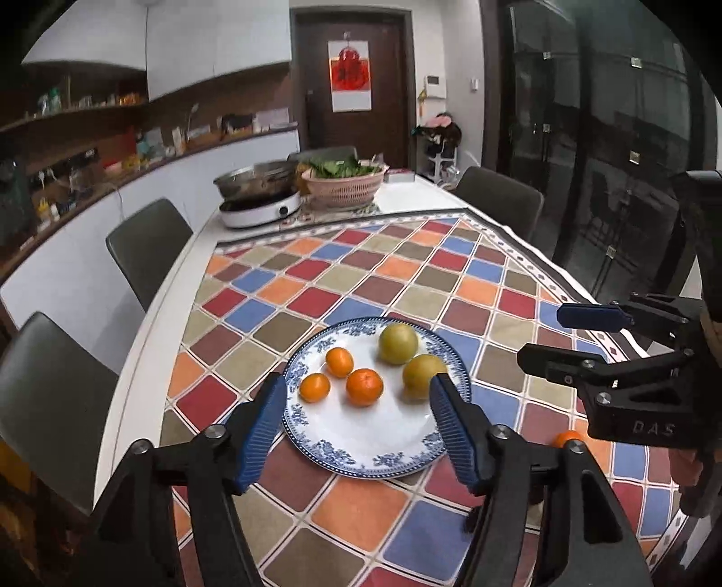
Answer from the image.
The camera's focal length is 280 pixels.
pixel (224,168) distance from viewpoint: 1.539 metres.
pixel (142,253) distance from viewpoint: 0.635 metres.
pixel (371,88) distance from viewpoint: 1.783 metres.
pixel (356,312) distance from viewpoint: 0.417 metres.
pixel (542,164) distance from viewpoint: 1.253 metres.
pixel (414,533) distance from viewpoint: 0.181 metres.
